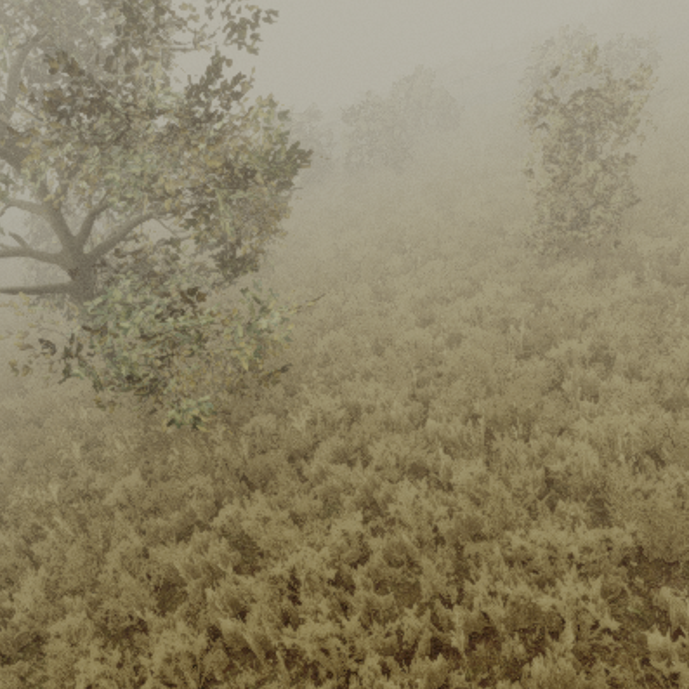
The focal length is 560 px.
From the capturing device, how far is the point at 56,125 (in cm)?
560

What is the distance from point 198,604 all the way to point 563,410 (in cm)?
479

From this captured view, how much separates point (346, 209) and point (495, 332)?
10.1m

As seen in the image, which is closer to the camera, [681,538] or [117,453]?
[681,538]

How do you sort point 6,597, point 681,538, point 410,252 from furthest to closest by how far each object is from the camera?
point 410,252, point 6,597, point 681,538

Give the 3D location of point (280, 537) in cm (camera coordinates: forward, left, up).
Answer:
(533, 65, -188)

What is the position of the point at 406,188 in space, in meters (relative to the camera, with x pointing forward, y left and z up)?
(17.89, -1.80, 4.83)

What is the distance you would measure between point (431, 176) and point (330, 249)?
614 cm

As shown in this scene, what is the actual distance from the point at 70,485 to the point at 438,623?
18.0 ft

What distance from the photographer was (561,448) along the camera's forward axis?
242 inches

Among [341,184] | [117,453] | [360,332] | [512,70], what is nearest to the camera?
[117,453]

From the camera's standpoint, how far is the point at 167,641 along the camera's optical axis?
4.61 metres

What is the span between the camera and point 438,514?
5589mm

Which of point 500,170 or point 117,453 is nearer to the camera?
point 117,453

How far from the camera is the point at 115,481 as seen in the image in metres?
7.36

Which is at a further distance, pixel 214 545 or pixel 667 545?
pixel 214 545

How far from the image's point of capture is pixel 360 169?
2193cm

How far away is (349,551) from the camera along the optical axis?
17.6ft

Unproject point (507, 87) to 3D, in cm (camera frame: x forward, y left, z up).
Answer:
(3020, -799, 1301)

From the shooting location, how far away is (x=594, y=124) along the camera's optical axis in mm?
9410

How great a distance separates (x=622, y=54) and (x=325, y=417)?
669 inches

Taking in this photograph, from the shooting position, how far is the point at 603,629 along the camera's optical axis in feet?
15.3

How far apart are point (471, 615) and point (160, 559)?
325 centimetres
